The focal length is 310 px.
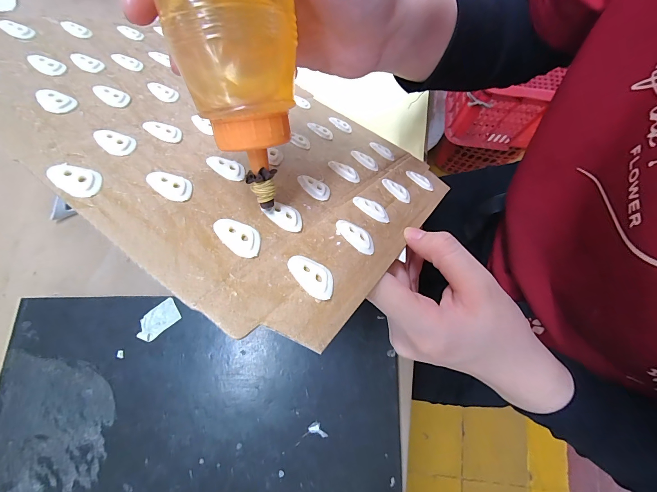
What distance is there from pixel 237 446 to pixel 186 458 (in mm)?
37

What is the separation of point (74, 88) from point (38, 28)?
0.286ft

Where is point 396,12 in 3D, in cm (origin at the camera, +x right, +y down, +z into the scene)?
(3.4, -11.8, 15.8)

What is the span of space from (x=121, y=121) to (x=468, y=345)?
239 millimetres

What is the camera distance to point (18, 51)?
0.670 feet

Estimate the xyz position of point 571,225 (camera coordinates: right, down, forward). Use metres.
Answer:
(0.212, -0.018, 0.274)

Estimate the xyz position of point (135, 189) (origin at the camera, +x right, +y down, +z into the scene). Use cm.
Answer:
(-9.4, -2.8, 15.3)

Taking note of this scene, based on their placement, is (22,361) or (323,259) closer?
(323,259)

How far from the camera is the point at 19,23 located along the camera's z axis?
8.68 inches

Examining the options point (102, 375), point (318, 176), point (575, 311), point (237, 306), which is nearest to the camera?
point (237, 306)

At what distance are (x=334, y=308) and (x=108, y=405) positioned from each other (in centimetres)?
21.8

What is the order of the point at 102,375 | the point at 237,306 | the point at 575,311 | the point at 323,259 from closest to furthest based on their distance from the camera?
the point at 237,306
the point at 323,259
the point at 102,375
the point at 575,311

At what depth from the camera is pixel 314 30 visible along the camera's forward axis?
6.75 inches

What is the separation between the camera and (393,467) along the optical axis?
232mm

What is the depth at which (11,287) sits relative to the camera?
0.273 meters

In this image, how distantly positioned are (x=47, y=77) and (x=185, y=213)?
0.478 feet

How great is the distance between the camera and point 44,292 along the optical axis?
10.95 inches

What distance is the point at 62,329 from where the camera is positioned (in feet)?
0.819

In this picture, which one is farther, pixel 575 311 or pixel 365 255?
pixel 575 311

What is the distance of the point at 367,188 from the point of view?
0.220 metres

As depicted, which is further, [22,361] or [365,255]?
[22,361]

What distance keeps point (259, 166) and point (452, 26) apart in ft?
0.534

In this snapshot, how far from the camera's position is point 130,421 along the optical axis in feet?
0.775
